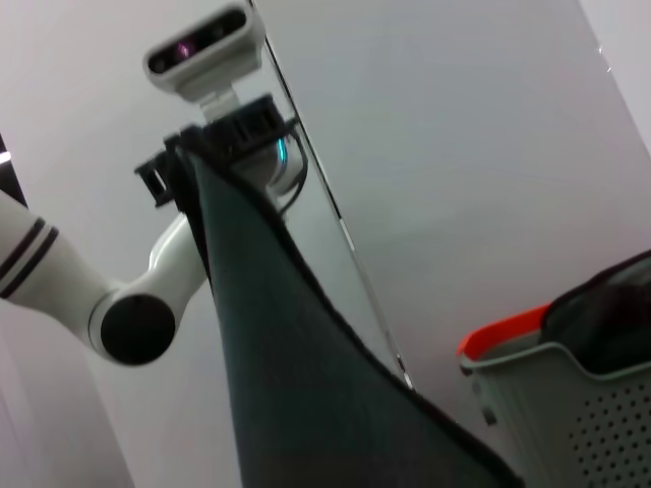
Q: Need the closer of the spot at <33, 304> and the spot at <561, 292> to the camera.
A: spot at <33, 304>
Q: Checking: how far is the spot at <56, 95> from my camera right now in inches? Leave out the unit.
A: 33.4
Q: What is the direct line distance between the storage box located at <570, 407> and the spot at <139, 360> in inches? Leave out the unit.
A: 14.2
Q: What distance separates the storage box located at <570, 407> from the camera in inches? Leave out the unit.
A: 18.8
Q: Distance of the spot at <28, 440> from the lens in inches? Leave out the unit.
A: 94.6
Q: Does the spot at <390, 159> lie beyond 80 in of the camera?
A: no
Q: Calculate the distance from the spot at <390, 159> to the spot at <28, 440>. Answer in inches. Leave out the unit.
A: 86.4
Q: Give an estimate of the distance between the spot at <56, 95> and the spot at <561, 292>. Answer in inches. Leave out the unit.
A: 28.4
